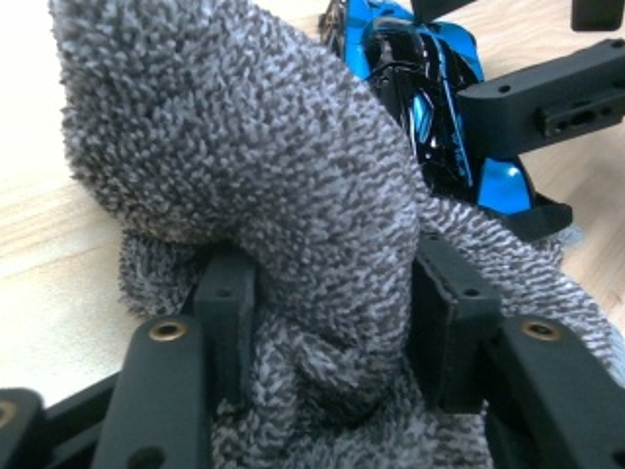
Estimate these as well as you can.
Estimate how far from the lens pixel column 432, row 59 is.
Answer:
~5.6 inches
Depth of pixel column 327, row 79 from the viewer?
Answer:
~2.6 inches
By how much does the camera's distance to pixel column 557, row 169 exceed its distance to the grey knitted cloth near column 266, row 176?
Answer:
~5.5 inches
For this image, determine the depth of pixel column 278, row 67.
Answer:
~2.4 inches
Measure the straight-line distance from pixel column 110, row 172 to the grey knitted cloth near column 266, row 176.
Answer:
~0.9 inches
